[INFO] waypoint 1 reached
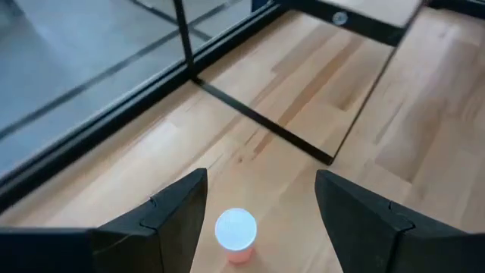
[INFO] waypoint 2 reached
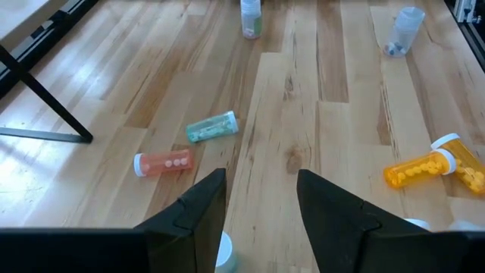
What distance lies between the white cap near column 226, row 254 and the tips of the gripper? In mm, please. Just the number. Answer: 96
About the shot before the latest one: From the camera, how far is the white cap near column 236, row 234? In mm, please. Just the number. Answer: 148
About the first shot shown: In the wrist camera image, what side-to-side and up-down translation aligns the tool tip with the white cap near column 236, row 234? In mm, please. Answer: left by 15; down by 50
